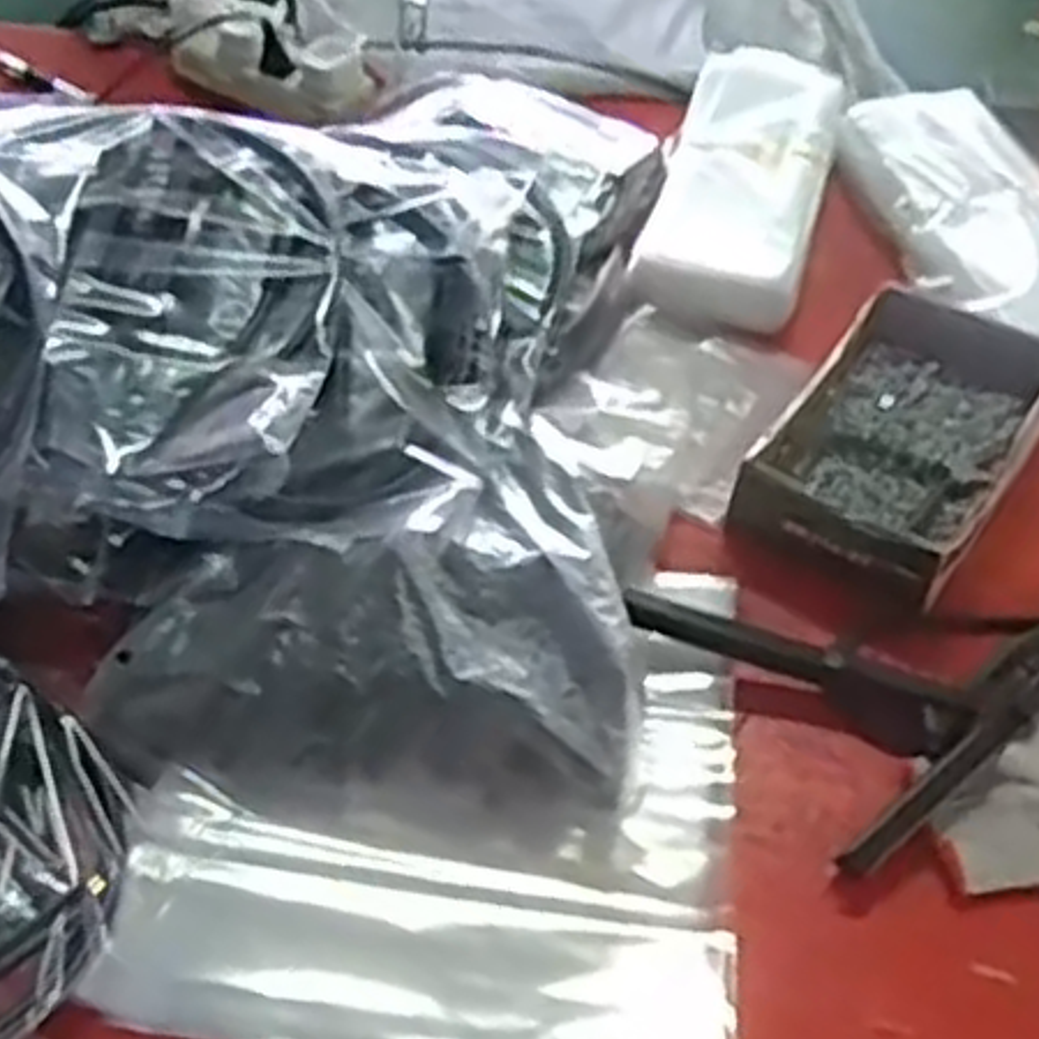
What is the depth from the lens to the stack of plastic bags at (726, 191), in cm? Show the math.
Opposite edges: (773, 51), (702, 326)
Physical size parallel to the image plane ≈ 19.8 cm
Size in the image = √((773 - 702)² + (326 - 51)²) = 284 px
Focal length ≈ 1420 px
Distance = focal length · physical size / size in the image = 1420 · 19.8 / 284 = 99.0 cm
